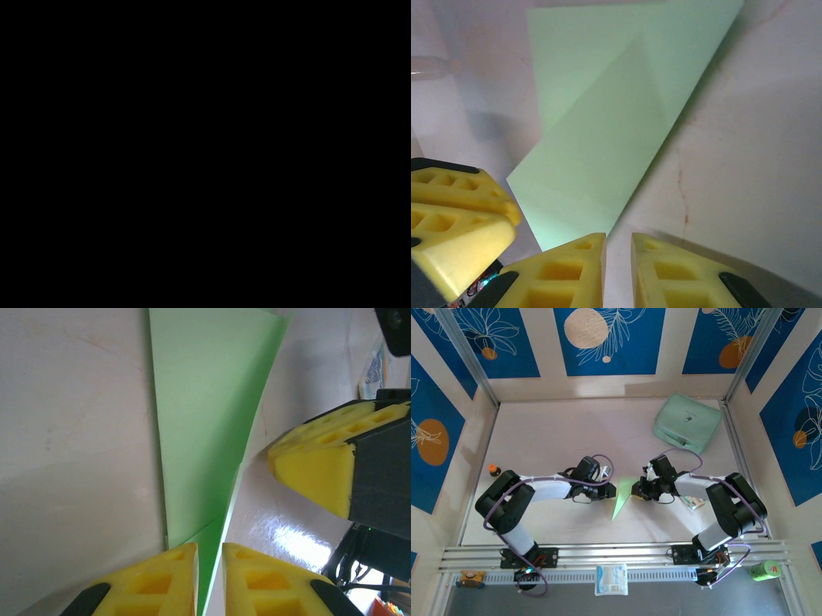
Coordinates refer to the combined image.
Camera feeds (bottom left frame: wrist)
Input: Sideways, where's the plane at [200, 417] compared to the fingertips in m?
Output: Left: 0.005 meters.
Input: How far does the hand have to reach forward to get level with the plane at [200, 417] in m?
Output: About 0.044 meters.
